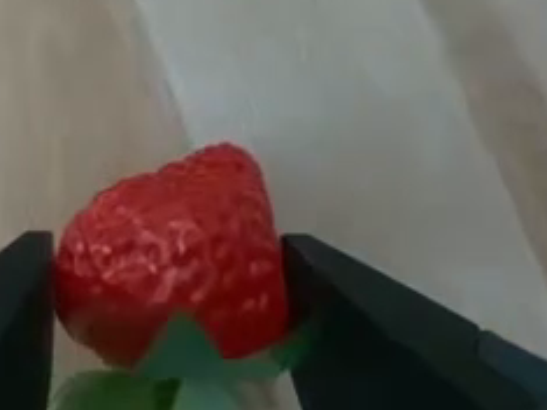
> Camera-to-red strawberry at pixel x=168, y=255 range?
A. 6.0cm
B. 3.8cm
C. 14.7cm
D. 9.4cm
D.
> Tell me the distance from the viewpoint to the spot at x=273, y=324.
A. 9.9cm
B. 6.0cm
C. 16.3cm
A.
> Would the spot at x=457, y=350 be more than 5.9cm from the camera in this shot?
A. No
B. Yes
B.
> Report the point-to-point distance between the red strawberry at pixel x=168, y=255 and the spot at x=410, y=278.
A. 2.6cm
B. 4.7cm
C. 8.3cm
B.
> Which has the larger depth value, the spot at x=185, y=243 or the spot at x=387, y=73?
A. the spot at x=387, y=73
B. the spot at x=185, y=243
A.
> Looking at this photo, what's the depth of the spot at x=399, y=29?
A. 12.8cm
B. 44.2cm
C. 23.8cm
A.
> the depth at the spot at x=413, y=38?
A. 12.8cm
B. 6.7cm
A.
